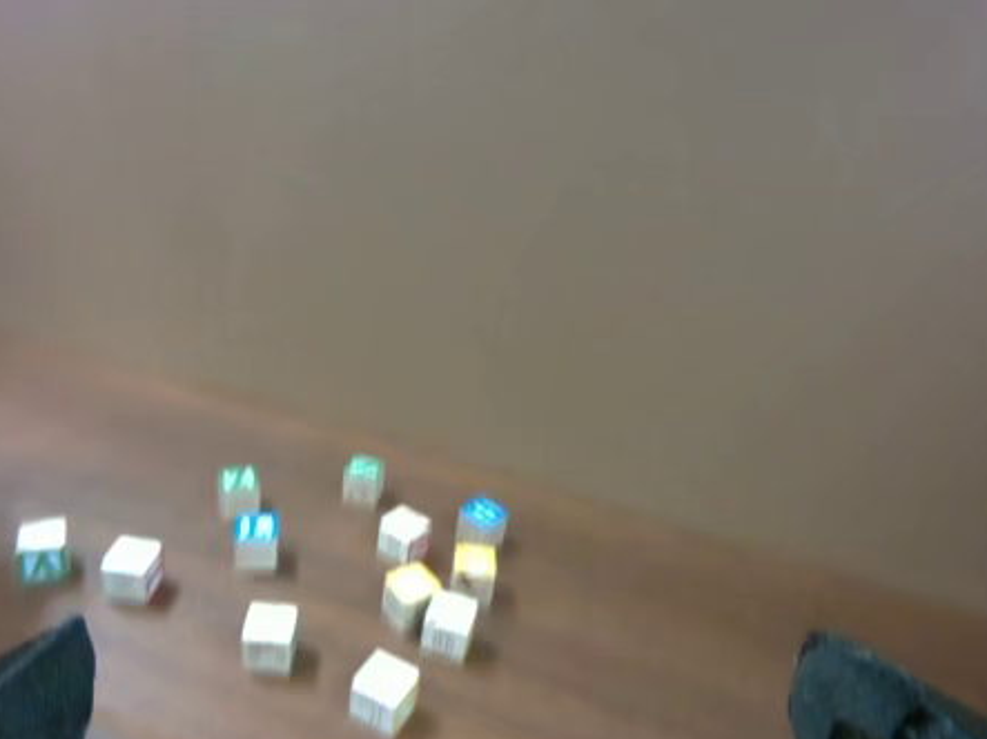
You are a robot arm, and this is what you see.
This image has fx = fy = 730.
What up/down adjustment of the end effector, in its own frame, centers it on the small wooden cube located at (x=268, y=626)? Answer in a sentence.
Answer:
Move the gripper 24.2 cm down.
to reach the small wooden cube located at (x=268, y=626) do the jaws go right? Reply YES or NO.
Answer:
NO.
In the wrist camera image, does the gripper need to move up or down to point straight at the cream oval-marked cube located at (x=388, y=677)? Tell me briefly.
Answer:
Down, toward the cream oval-marked cube located at (x=388, y=677).
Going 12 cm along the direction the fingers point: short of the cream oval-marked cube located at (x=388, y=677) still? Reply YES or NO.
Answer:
YES.
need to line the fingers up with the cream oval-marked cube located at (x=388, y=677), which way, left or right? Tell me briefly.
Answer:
My answer: left.
